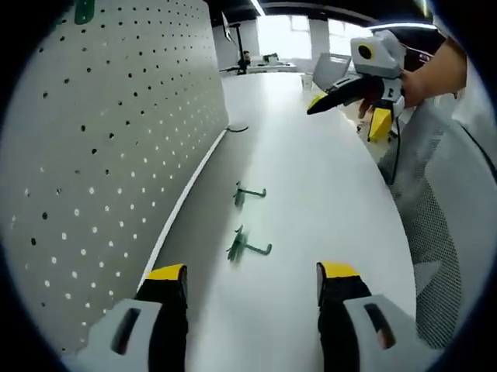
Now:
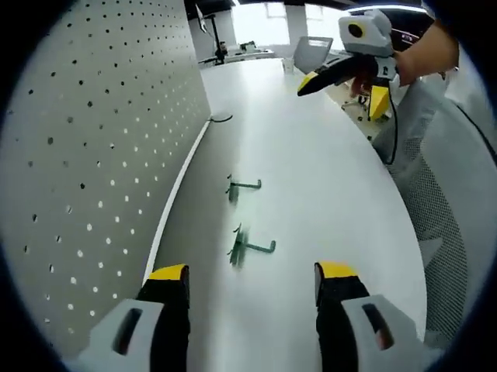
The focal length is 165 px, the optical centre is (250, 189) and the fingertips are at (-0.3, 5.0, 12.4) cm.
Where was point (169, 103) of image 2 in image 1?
[190, 109]
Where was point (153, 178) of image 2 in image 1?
[160, 189]
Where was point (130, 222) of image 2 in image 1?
[134, 228]
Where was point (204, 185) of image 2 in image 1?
[213, 191]
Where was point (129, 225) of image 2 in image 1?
[132, 231]
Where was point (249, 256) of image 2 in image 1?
[247, 255]
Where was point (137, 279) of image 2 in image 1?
[134, 281]
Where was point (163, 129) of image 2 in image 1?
[182, 133]
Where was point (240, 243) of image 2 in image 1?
[240, 243]
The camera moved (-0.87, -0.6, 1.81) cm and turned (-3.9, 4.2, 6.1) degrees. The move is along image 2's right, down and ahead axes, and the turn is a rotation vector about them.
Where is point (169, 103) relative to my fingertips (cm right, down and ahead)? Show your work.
Same point in image 1: (190, 109)
Lens distortion: too large to triangulate
Depth ≈ 20.9 cm
Right of the camera ≈ -12.6 cm
Down from the camera ≈ -13.5 cm
Offset = (right, down, depth) - fingertips = (-12.6, -13.5, 20.9) - (-0.3, 5.0, 12.4) = (-12.3, -18.5, 8.5) cm
Between the fingers? no
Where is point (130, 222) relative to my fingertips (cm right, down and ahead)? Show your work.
Same point in image 1: (134, 228)
Lens distortion: too large to triangulate
Depth ≈ 14.1 cm
Right of the camera ≈ -13.0 cm
Down from the camera ≈ 3.6 cm
Offset = (right, down, depth) - fingertips = (-13.0, 3.6, 14.1) - (-0.3, 5.0, 12.4) = (-12.7, -1.4, 1.7) cm
Between the fingers? no
